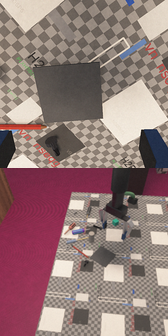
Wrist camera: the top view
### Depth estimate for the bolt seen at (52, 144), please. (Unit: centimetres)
30.0 cm

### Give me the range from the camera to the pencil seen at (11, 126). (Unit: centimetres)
29.9 cm

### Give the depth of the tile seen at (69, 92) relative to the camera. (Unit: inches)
11.0 in

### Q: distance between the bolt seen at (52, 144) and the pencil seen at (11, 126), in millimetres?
69 mm

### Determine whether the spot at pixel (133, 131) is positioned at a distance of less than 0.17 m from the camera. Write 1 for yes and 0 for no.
0

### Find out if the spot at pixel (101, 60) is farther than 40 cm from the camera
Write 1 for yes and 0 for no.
0

